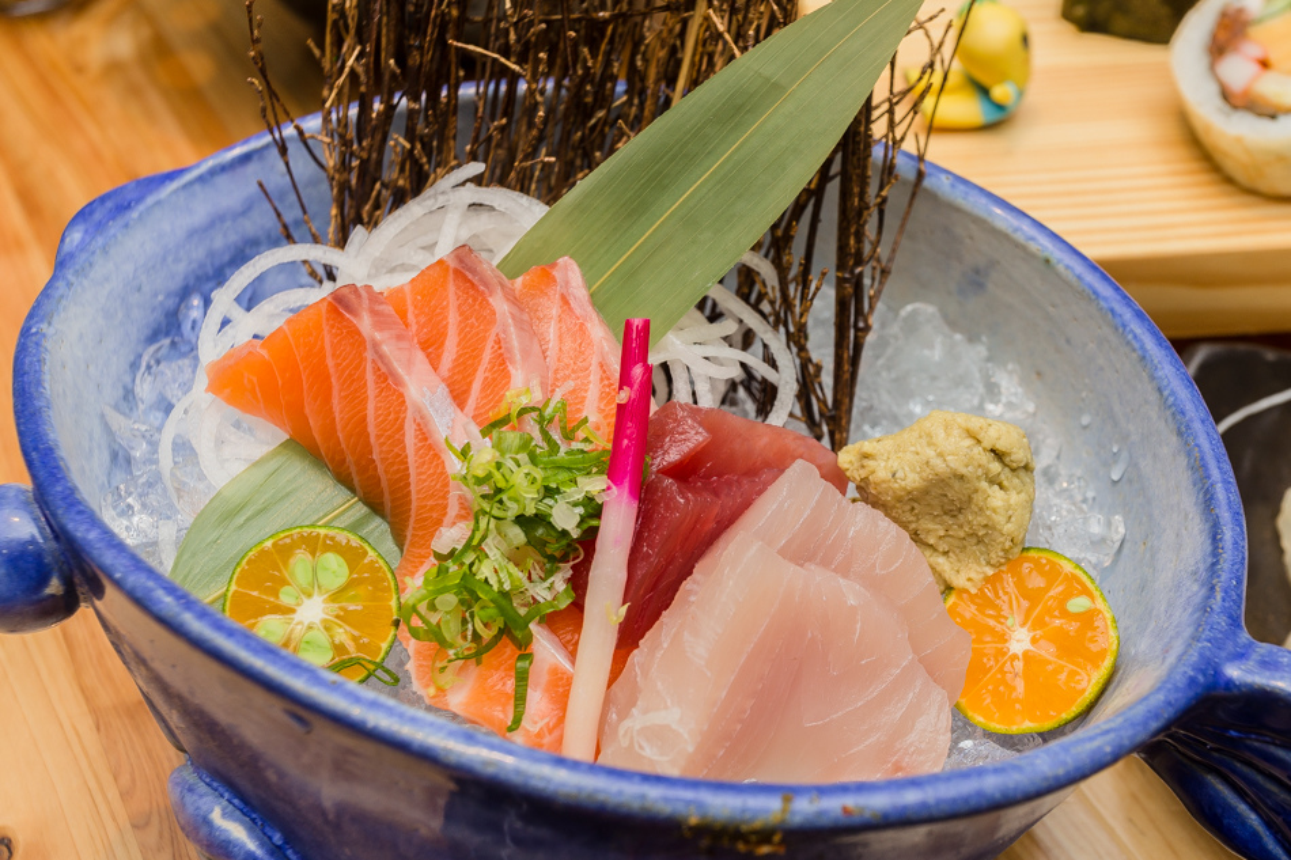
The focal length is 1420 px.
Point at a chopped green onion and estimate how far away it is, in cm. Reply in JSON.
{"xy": [521, 689], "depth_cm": 20.3}
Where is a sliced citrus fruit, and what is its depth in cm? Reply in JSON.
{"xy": [1034, 644], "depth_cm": 22.9}
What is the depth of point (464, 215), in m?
0.265
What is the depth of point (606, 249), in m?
0.247
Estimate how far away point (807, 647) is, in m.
0.202
